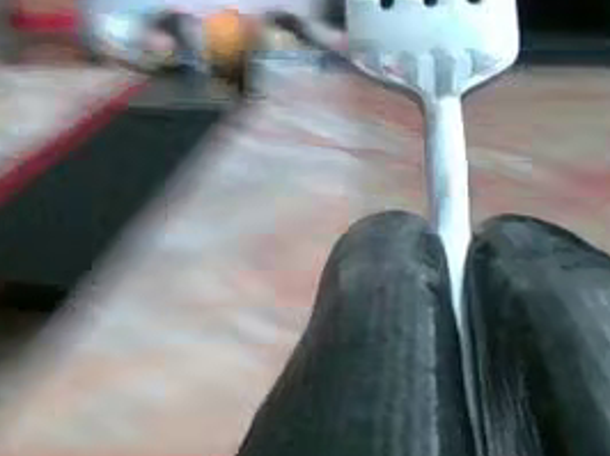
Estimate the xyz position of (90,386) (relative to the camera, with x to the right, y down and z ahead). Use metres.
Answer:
(-0.082, 0.061, 0.356)

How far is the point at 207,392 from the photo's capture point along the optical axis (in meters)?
0.349

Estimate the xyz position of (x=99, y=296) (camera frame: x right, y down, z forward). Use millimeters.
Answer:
(-95, 33, 437)

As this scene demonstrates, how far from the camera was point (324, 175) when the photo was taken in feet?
2.037

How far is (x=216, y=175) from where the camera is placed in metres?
0.628

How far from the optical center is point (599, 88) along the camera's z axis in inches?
34.96

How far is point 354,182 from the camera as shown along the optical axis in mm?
607

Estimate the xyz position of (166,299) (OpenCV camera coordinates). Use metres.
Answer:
(-0.064, 0.033, 0.432)

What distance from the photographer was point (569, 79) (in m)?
0.918

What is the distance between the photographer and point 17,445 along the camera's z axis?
0.317 metres

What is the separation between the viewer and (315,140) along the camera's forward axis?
0.710 meters

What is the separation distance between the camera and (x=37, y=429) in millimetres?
326
